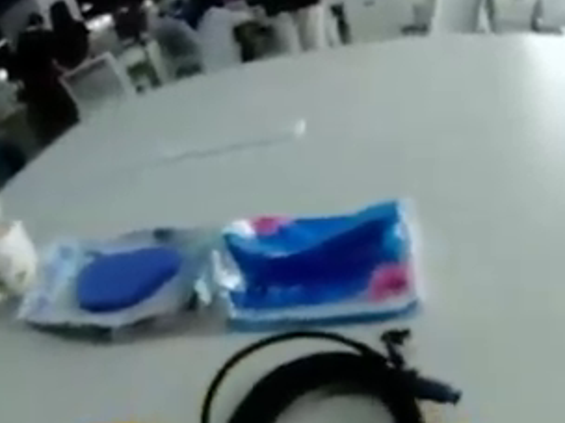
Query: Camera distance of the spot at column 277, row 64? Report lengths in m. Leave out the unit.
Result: 0.933
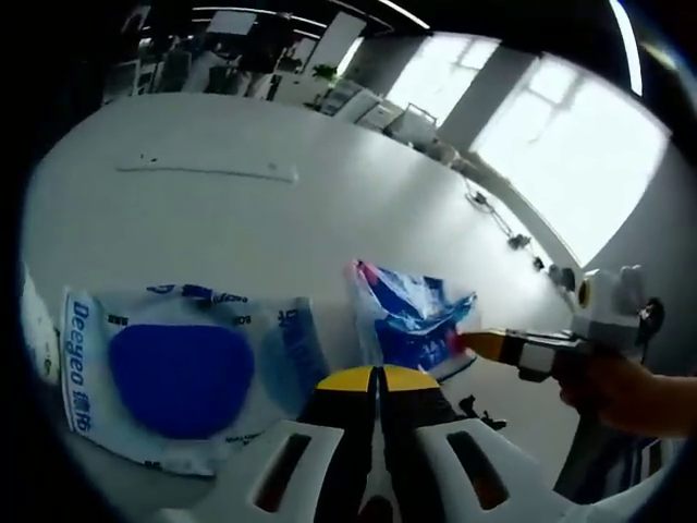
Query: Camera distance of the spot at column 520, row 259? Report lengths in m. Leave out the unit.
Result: 0.645
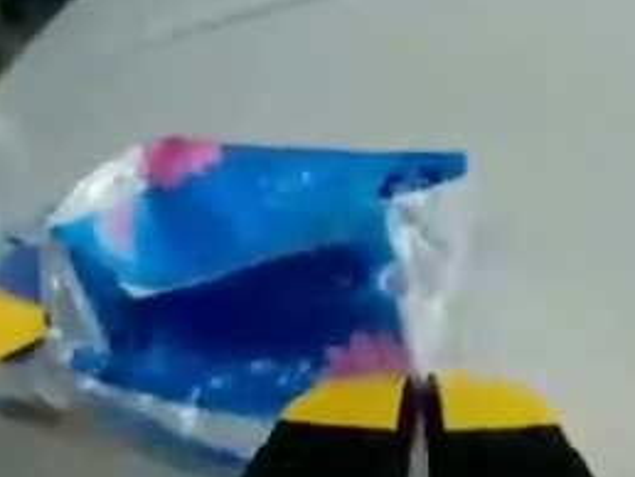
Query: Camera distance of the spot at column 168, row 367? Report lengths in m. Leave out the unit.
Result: 0.157
